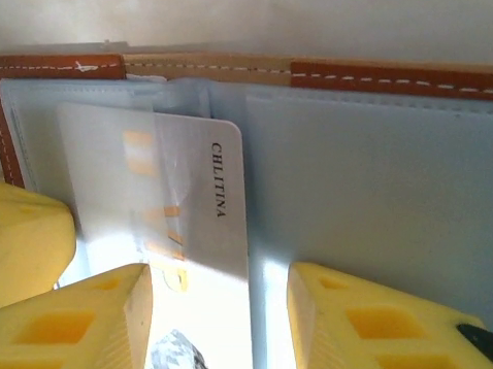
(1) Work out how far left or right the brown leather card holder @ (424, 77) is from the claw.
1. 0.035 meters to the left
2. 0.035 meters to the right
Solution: 2
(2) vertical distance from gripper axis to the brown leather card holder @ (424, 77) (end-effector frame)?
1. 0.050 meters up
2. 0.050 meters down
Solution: 1
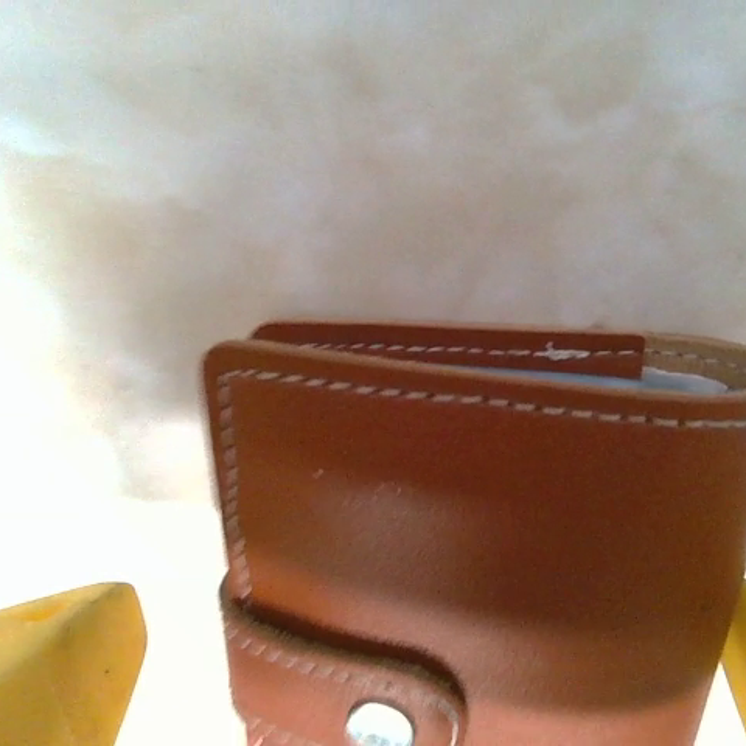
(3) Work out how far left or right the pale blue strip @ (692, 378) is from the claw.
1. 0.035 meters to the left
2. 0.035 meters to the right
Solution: 2
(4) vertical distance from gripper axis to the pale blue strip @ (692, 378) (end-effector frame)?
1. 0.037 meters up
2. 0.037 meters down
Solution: 1
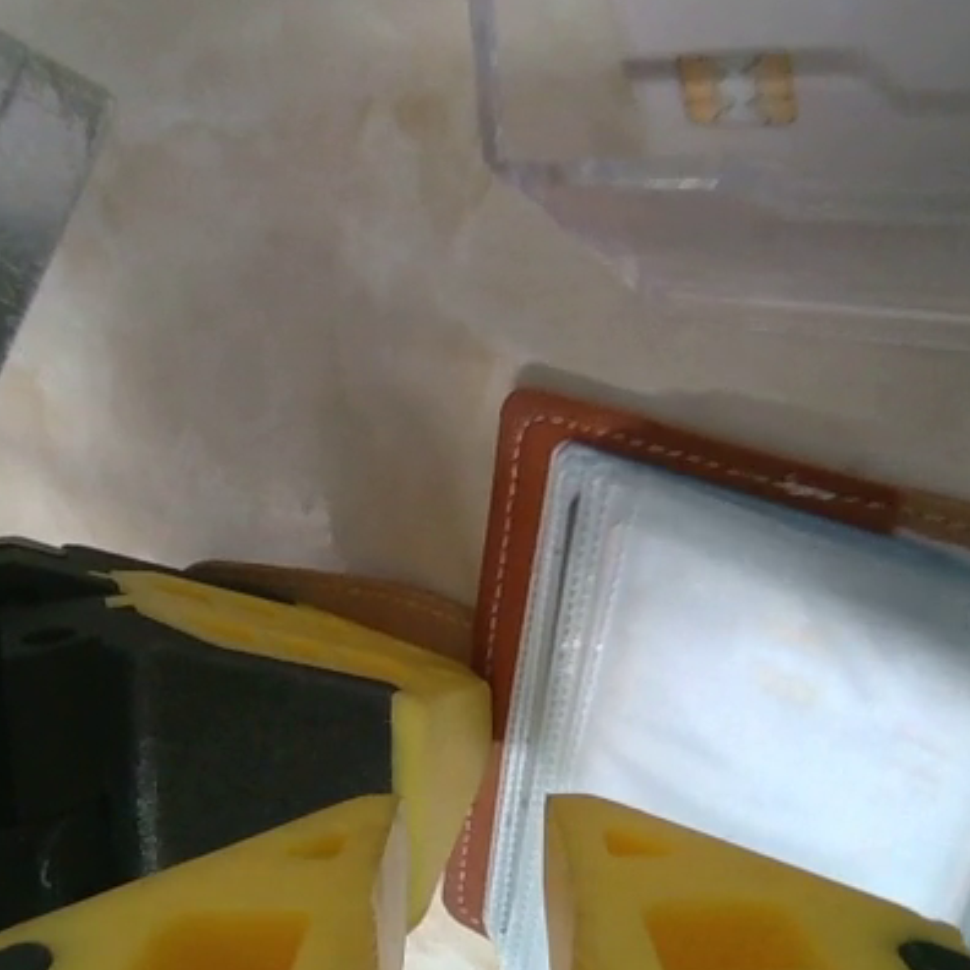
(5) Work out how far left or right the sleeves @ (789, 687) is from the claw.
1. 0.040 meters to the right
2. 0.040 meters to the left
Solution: 1
